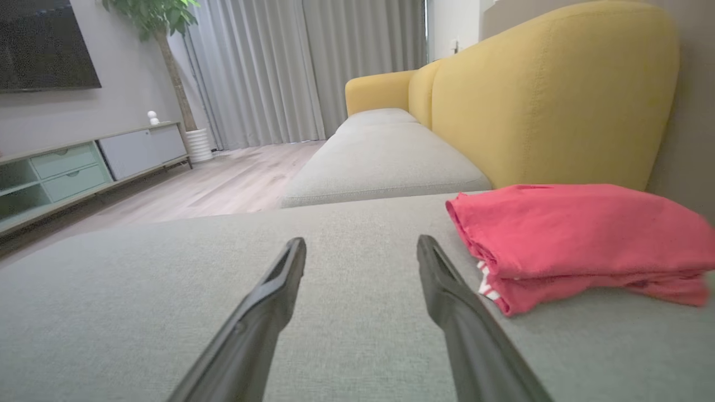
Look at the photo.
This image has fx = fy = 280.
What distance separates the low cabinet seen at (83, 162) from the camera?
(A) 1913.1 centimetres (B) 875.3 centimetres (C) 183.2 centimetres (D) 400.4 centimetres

C

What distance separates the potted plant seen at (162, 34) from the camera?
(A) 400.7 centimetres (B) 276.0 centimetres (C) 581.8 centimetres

B

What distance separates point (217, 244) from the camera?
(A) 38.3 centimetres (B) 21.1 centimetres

A

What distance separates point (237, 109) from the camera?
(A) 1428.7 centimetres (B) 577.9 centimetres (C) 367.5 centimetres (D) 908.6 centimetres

C

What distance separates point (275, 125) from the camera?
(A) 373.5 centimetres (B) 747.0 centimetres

A

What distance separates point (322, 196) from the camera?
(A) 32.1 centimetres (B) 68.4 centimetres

B

